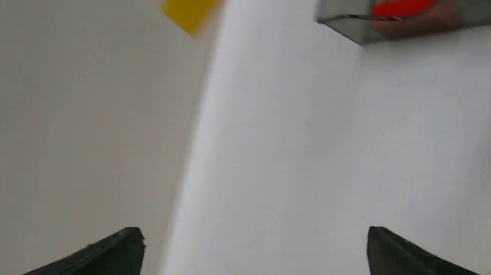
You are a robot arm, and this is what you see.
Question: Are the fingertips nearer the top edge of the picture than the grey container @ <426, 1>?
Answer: no

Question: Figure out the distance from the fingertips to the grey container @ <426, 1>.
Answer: ~26.0 cm

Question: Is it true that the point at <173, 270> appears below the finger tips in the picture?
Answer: yes

